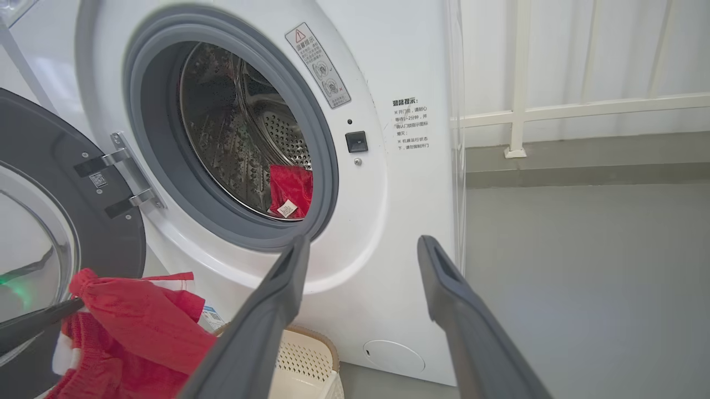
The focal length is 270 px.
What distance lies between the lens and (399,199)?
0.281 meters

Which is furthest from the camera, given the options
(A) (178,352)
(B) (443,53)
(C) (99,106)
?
(C) (99,106)

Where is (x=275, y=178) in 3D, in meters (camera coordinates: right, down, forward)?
(-0.151, -0.039, 0.511)

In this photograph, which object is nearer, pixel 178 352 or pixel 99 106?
pixel 178 352

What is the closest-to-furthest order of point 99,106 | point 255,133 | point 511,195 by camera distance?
1. point 99,106
2. point 255,133
3. point 511,195

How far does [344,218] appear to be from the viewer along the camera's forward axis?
13.57 inches

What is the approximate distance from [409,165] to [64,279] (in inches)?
19.75

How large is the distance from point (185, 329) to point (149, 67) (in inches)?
12.55

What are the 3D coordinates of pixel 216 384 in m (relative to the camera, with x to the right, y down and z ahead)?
(-0.028, 0.037, 0.052)

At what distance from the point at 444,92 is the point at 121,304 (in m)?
0.352

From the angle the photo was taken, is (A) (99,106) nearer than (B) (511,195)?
Yes

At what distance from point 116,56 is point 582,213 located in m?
1.053

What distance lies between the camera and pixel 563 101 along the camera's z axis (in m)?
0.856

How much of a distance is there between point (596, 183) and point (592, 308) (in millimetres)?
505

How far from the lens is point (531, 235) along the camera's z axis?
718 mm

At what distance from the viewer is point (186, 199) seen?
437mm

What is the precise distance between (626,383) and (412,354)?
1.107 ft

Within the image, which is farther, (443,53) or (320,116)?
(320,116)

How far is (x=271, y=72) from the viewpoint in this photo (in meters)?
0.269

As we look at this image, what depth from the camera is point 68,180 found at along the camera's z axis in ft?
1.176

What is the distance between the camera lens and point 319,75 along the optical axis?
260 mm

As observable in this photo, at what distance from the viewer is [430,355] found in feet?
1.312

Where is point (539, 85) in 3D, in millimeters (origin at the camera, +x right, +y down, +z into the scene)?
(596, -370, 856)
